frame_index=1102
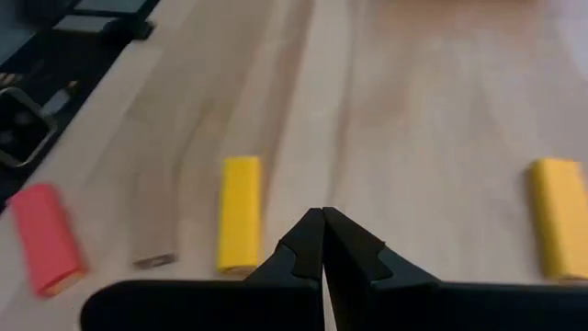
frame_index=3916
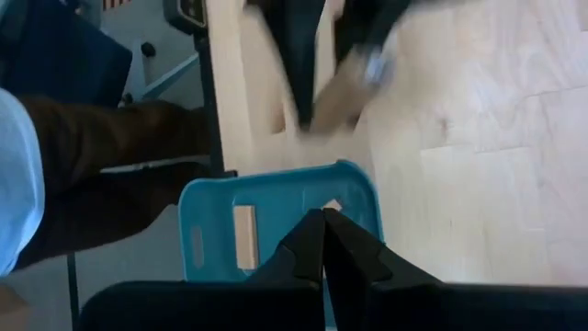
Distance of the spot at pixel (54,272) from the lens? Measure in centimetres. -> Somewhere near 188.4 centimetres.
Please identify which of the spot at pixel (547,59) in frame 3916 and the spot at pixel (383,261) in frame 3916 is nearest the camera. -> The spot at pixel (383,261) in frame 3916 is nearer the lens.
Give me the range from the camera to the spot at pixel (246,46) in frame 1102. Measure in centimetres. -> 29.0 centimetres, roughly.
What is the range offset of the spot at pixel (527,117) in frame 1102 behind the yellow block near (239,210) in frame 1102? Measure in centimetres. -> Estimated 4.2 centimetres.
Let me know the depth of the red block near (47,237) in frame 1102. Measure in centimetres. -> It's about 17.9 centimetres away.
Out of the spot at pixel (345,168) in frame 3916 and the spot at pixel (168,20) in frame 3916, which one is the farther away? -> The more distant is the spot at pixel (168,20) in frame 3916.
